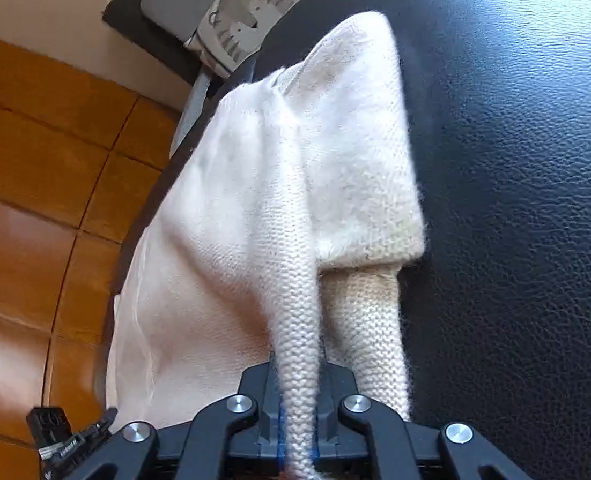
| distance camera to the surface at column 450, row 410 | 8.1 cm |
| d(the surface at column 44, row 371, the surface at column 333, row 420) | 110.9 cm |
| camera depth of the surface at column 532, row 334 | 7.0 cm |
